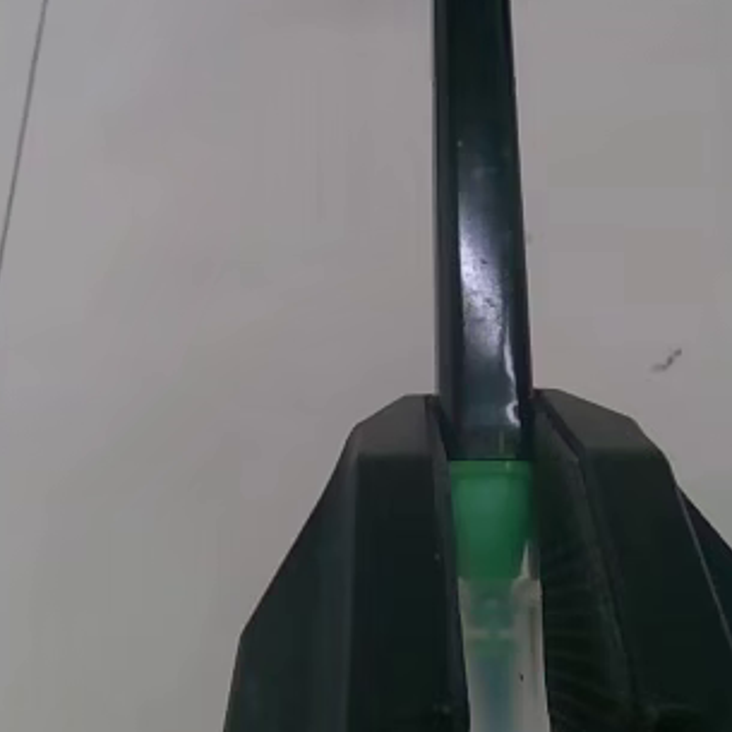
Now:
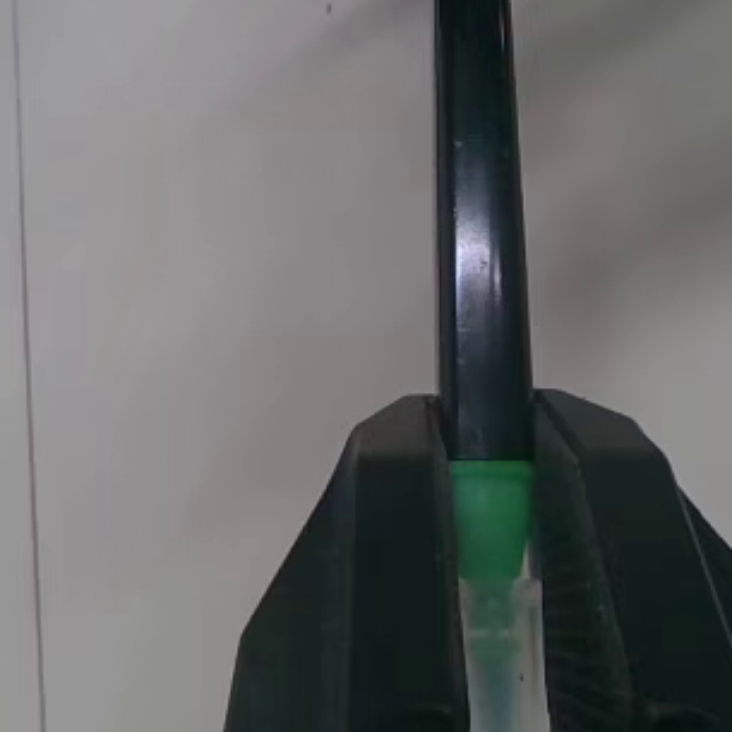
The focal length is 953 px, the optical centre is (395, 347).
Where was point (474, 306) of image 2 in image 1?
moved
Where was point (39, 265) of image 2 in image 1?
[47, 35]
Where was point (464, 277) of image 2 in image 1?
moved
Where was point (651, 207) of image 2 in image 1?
[622, 112]
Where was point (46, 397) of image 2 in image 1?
[26, 155]
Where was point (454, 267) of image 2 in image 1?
moved
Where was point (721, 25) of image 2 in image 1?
out of view
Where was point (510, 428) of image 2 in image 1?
on the gripper
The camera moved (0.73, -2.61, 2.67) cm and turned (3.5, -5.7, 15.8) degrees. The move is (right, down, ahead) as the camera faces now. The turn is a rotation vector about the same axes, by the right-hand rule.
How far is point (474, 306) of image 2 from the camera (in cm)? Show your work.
In image 1: it moved, so can't triangulate
Depth ≈ 9.8 cm
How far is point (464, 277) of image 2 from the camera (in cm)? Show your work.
In image 1: it moved, so can't triangulate
Depth ≈ 9.9 cm
